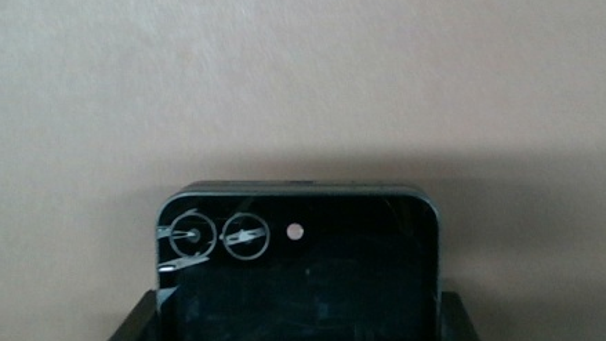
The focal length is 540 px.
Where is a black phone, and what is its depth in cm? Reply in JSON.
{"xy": [298, 293], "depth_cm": 13.0}
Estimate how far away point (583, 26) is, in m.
0.174
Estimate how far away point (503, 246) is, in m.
0.174
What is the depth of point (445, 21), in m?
0.172
